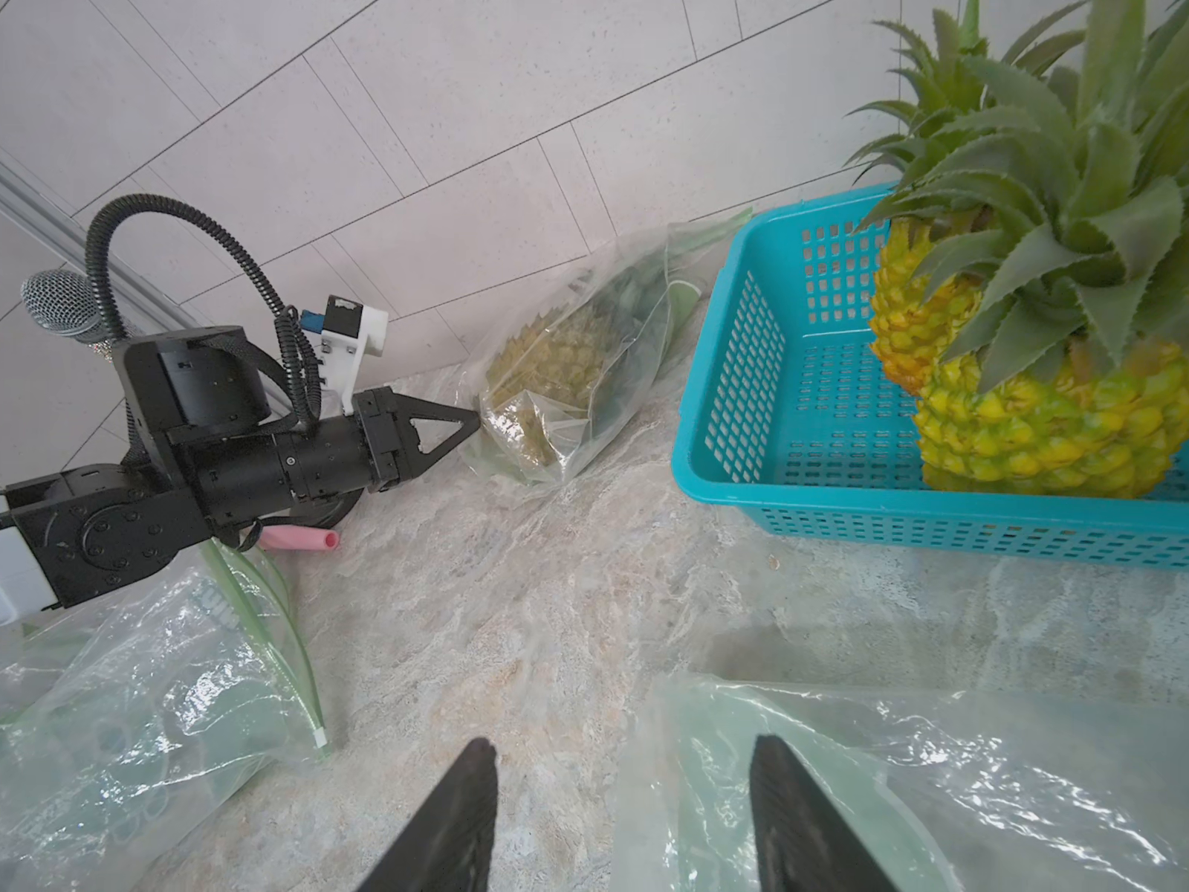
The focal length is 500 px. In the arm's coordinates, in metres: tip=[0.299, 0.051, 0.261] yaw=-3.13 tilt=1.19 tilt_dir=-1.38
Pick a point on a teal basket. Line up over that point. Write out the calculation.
Teal basket: pixel (795, 444)
Going straight down, the gripper lands at: (806, 862)
Offset right in the image ≈ 0.048 m (measured parallel to the ground, though from here the point appears left of the landing spot)
Offset up in the image ≈ 0.260 m
Image right, in the arm's axes = (cos(yaw), sin(yaw)) = (cos(-3.13), sin(-3.13)) = (-1.000, -0.012)
Image up, in the arm's axes = (-sin(yaw), cos(yaw)) = (0.012, -1.000)
Move = offset right * image right + offset up * image up = 0.048 * (-1.000, -0.012) + 0.260 * (0.012, -1.000) = (-0.045, -0.261) m
New position = tip + move = (0.299, 0.051) + (-0.045, -0.261) = (0.254, -0.210) m
Length of the move = sqrt((-0.045)^2 + (-0.261)^2) = 0.265 m
Already lined up (within 0.02 m)? 0.265 >= 0.02, so no
